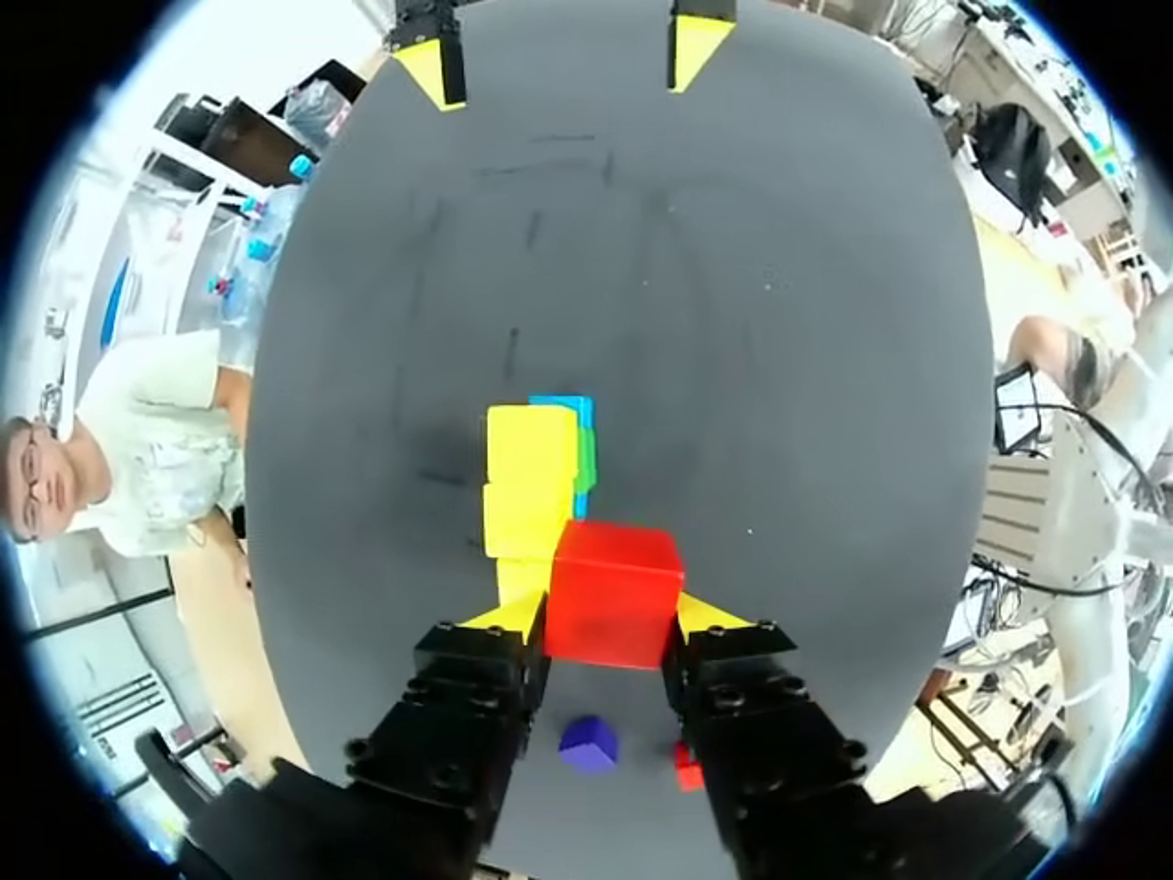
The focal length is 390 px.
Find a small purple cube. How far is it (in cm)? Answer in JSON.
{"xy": [589, 747], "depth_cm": 20.6}
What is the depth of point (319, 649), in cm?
26.1
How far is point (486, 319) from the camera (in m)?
0.24
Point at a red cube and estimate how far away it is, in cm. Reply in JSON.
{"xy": [616, 578], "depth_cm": 8.9}
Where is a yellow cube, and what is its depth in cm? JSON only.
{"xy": [532, 439], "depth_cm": 14.5}
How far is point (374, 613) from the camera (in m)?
0.25
